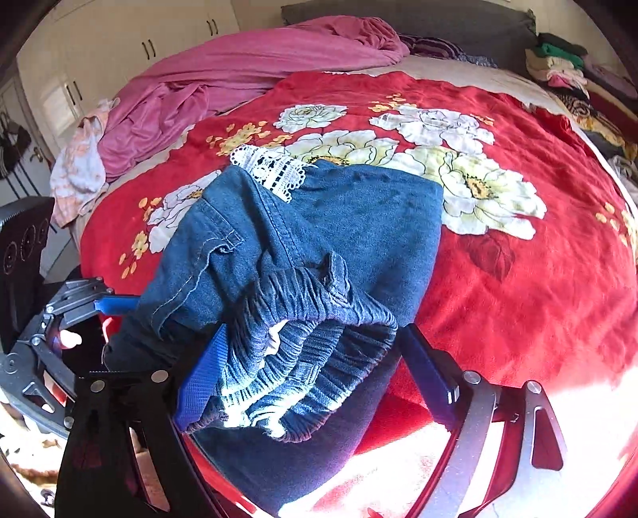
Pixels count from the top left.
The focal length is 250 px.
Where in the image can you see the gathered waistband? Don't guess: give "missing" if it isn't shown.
[311, 359]
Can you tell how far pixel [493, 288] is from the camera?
12.3 cm
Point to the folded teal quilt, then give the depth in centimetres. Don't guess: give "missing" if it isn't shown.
missing
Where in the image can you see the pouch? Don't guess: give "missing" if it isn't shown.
missing
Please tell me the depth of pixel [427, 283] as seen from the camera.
12.8 cm
